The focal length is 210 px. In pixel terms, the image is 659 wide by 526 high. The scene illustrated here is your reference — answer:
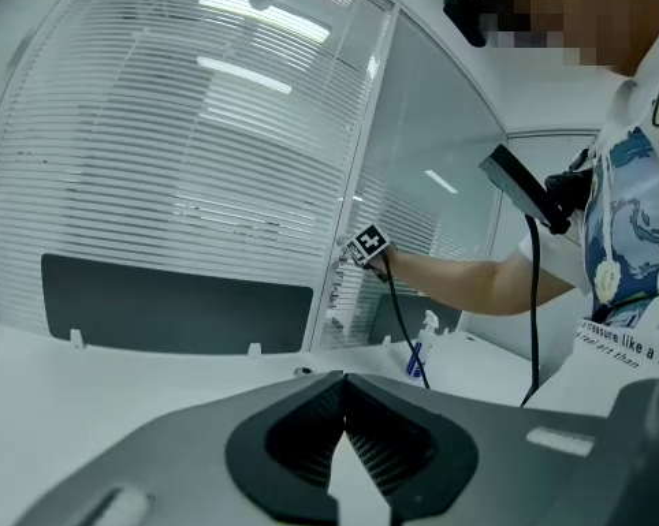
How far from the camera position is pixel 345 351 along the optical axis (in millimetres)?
749

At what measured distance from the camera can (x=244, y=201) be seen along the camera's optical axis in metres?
0.54

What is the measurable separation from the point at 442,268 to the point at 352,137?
53.4 cm

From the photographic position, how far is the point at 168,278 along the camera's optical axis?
17.88 inches

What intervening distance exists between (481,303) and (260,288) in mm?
542

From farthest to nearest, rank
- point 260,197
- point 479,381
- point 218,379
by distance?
point 479,381, point 260,197, point 218,379

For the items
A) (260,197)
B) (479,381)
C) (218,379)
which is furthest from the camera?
(479,381)

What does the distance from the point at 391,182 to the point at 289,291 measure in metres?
0.55

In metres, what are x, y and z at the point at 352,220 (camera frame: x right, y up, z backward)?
(0.076, 0.145, -0.693)

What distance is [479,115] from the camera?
0.95 metres

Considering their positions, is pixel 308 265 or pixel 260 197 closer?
pixel 260 197

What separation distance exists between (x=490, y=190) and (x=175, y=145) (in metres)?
1.64

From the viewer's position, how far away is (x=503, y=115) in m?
1.08

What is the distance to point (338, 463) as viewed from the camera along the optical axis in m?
0.30

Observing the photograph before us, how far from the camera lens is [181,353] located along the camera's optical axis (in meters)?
0.49

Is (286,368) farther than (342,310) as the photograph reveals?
No

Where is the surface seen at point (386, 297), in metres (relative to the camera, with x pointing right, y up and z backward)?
(0.229, -0.138, -0.806)

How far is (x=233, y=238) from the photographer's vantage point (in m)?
0.54

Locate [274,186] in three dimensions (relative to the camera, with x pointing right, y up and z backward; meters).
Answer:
(-0.159, 0.220, -0.569)

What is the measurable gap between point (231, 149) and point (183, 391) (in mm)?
619

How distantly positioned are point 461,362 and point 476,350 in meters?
0.27

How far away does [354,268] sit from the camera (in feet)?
2.40

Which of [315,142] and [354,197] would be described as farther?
[354,197]
